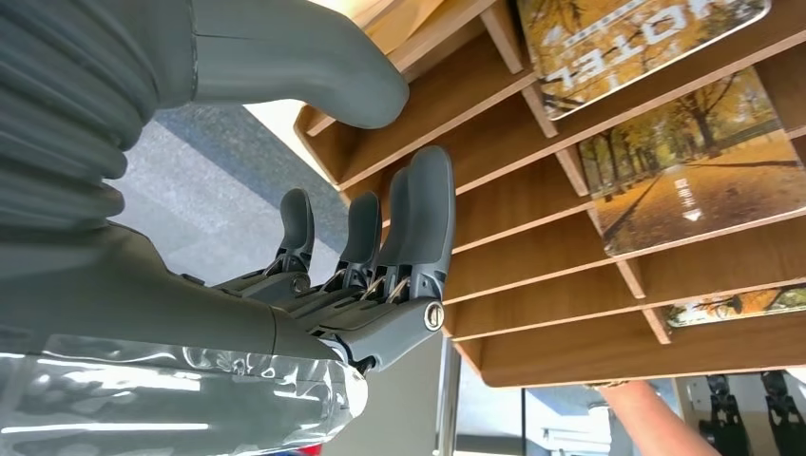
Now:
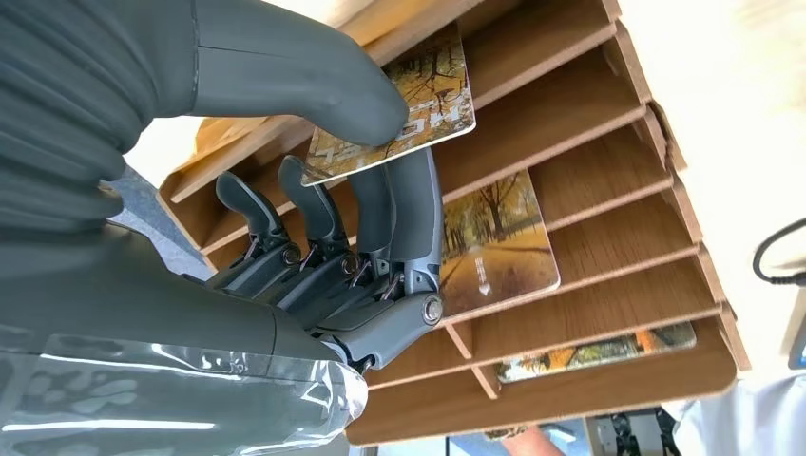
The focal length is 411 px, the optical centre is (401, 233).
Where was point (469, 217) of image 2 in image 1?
[662, 132]
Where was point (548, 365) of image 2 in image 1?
[740, 309]
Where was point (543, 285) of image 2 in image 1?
[787, 206]
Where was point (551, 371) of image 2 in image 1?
[744, 316]
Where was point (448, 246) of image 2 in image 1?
[633, 168]
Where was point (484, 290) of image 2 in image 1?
[692, 215]
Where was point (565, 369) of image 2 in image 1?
[764, 313]
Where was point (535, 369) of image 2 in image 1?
[720, 312]
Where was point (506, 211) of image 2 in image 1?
[719, 120]
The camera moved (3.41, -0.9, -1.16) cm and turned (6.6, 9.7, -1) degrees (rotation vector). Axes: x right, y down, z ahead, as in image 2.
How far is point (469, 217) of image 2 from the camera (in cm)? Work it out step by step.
In image 1: (662, 132)
Lens distortion: small
With the camera's turn undone = (662, 132) rotated by (-6.6, -9.7, 1) degrees = (570, 191)
Disparity in x = 570 - 469 = 101 px
Pixels from centre = 570 - 401 = 169 px
Depth = (focal length * move right - pixels from centre * move ahead) / disparity = (411 * 3.41 - 169 * (-1.16)) / 101 = (1401.51 - (-196.04)) / 101 = 1597.55 / 101 = 15.8 cm
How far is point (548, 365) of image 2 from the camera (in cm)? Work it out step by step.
In image 1: (740, 309)
Lens distortion: small
With the camera's turn undone = (740, 309) rotated by (-6.6, -9.7, 1) degrees = (642, 353)
Disparity in x = 642 - 548 = 94 px
Pixels from centre = 642 - 401 = 241 px
Depth = (focal length * move right - pixels from centre * move ahead) / disparity = (411 * 3.41 - 241 * (-1.16)) / 94 = (1401.51 - (-279.56)) / 94 = 1681.07 / 94 = 17.9 cm
